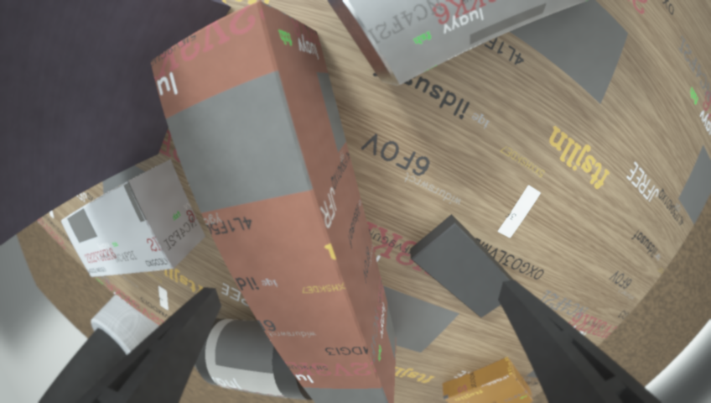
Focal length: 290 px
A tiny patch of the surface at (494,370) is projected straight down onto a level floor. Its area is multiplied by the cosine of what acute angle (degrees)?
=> 90
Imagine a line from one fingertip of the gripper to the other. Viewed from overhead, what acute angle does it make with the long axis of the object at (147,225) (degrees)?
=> 15
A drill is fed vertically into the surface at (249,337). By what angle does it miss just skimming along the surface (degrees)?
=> 8
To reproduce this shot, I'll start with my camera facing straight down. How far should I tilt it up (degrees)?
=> 25
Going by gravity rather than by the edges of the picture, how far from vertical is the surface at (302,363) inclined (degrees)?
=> 90
